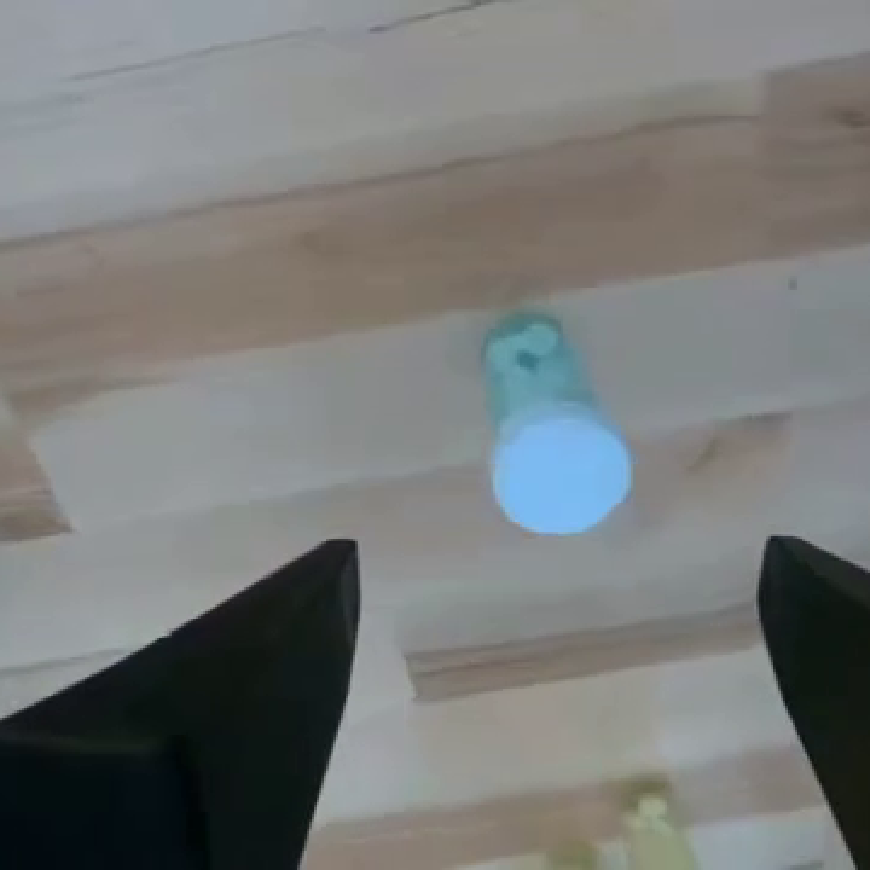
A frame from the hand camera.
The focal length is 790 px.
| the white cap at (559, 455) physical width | 2.6cm |
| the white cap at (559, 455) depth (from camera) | 14.8cm |
